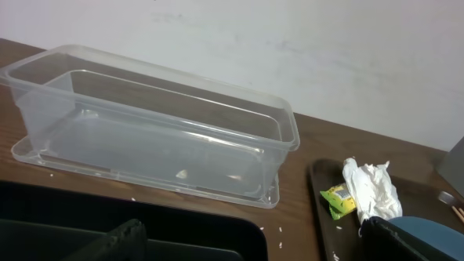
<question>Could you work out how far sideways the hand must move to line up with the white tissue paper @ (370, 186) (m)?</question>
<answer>0.168 m to the right.</answer>
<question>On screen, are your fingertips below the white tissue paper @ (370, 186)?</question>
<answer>Yes.</answer>
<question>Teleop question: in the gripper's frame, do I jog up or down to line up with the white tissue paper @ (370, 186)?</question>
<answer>Down.</answer>
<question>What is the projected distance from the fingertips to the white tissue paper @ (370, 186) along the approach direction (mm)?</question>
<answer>Approx. 226 mm.</answer>
